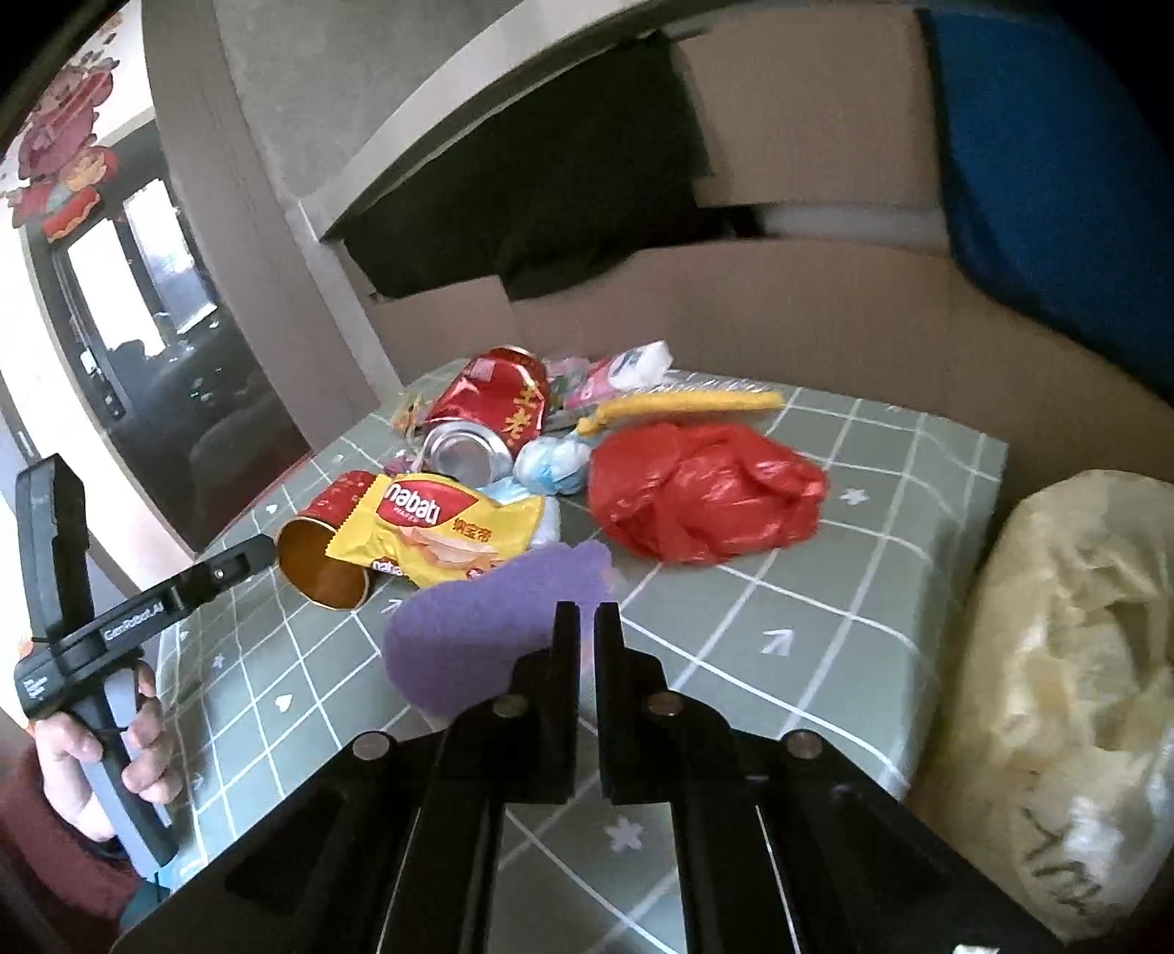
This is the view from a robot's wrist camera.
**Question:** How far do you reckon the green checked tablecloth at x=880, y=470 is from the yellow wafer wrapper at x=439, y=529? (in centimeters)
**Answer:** 24.3 centimeters.

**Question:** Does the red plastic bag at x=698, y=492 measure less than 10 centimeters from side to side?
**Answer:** Yes.

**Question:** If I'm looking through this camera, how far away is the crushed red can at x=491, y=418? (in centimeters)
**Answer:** 30.3 centimeters.

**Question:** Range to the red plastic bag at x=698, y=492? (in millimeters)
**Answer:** 179 millimeters.

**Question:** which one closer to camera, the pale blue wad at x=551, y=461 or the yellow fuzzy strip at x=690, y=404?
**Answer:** The yellow fuzzy strip.

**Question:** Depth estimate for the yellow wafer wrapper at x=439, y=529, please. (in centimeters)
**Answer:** 21.5 centimeters.

